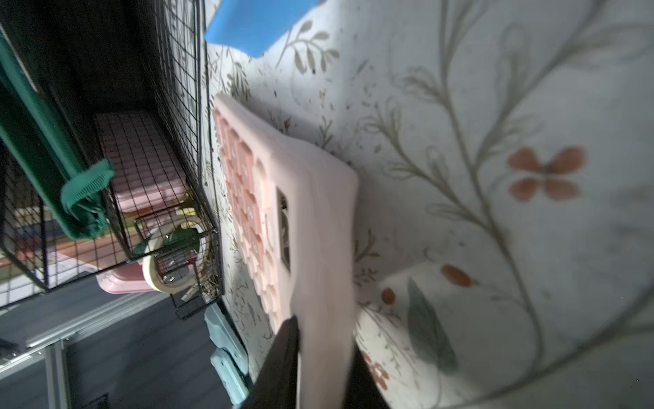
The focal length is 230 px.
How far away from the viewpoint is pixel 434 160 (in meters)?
0.062

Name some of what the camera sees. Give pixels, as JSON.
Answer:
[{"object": "calculator", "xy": [318, 219]}]

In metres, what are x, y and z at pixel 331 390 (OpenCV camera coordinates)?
(0.004, 0.049, 0.063)

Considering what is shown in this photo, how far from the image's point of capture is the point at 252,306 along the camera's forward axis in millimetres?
271

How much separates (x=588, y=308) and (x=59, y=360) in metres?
1.034

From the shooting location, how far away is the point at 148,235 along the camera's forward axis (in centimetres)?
28.1

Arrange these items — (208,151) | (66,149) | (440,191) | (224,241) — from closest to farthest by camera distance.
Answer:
(440,191) → (66,149) → (208,151) → (224,241)

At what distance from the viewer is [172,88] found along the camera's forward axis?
0.875 ft

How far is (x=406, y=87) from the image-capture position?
0.205 ft

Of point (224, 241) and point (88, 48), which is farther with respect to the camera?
point (88, 48)

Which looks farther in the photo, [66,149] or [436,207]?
[66,149]

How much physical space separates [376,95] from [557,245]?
0.179ft

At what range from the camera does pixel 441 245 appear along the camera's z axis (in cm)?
6.7

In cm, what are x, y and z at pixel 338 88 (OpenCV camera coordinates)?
(0.8, -3.6, 8.0)

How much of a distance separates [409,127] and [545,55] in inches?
1.11

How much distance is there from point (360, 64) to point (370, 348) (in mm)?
112

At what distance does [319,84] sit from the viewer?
87 mm

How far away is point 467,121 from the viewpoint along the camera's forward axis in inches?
2.11
